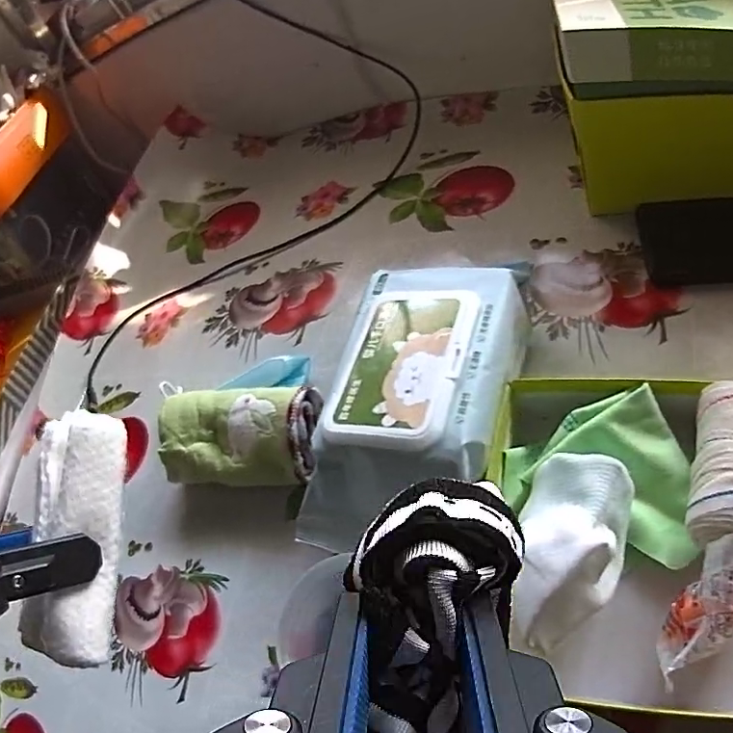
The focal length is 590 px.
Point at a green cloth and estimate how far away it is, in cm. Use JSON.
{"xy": [235, 438], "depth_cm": 34.2}
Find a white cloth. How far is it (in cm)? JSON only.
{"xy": [583, 494], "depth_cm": 24.2}
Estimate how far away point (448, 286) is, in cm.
30.9
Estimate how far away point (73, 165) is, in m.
0.602
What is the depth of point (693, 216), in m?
0.345
